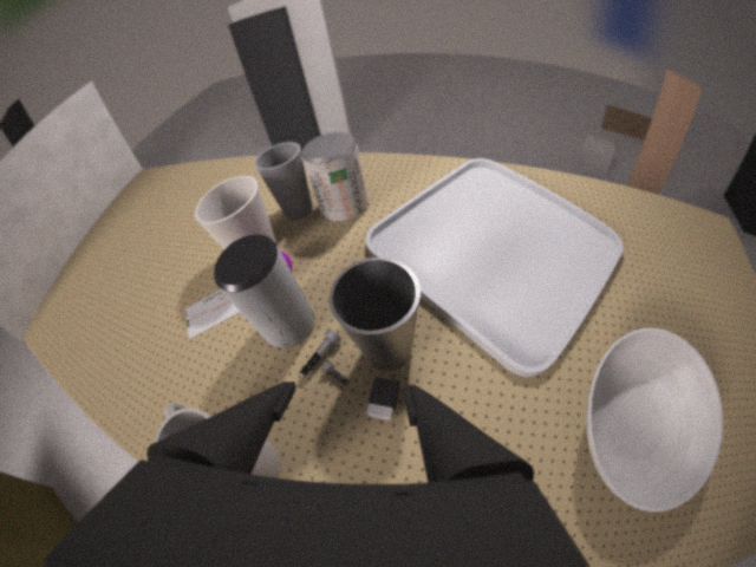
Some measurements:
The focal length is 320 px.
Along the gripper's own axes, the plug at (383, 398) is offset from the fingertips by 2.0cm right, 7.6cm down and 13.7cm forward.
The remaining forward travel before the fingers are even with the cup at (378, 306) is 17.4cm.
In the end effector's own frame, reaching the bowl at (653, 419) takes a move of 30.6cm right, 10.6cm down and 7.3cm forward.
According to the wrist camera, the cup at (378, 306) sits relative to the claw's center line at 0.5cm up.
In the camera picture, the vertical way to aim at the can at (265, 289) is up.
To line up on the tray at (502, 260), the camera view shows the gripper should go up.
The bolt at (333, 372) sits 18.4cm from the gripper's fingertips.
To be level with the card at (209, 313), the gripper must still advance 25.5cm.
